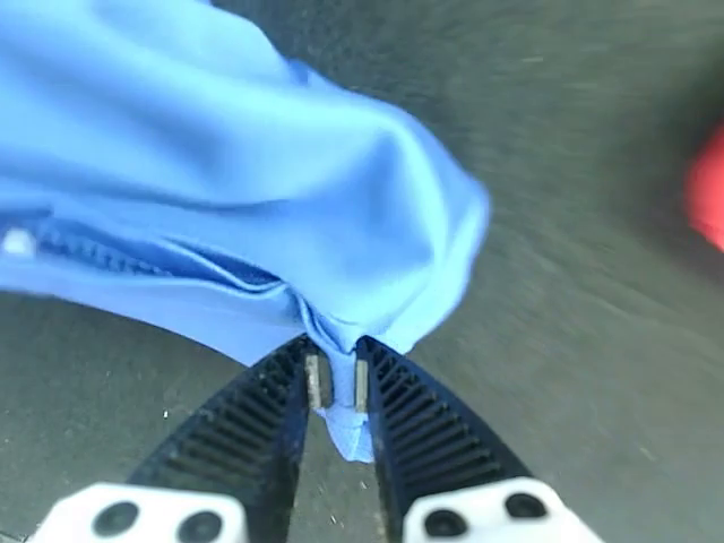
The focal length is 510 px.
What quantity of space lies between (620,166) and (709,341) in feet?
0.24

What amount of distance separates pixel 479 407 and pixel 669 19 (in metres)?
0.14

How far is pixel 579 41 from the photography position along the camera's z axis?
128 millimetres

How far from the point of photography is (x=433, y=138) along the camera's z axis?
5.23 inches

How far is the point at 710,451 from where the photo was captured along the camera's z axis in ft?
0.65

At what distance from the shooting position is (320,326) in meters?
0.13

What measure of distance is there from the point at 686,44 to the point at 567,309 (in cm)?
8.1

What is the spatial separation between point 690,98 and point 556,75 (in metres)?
0.04

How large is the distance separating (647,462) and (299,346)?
16.1cm

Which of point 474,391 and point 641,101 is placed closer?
point 641,101

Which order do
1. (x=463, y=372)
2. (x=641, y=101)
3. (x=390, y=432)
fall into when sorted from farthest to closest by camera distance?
(x=463, y=372), (x=641, y=101), (x=390, y=432)

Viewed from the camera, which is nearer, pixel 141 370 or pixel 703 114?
pixel 703 114

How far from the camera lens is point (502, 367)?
0.598 ft

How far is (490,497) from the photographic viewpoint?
7.7 cm

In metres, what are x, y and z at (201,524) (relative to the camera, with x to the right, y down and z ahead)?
(-0.022, 0.037, 0.073)

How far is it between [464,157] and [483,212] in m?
0.02

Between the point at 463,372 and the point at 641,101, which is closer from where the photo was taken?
the point at 641,101

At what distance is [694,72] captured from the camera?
130mm

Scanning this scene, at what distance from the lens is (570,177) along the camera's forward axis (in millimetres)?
146

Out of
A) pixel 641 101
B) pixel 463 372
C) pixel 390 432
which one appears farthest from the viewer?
pixel 463 372

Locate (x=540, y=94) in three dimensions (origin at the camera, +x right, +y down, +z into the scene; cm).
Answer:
(4.8, -4.5, 13.6)

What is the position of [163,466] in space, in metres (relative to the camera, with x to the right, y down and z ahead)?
(-0.031, 0.033, 0.084)

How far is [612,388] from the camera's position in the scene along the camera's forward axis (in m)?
0.18
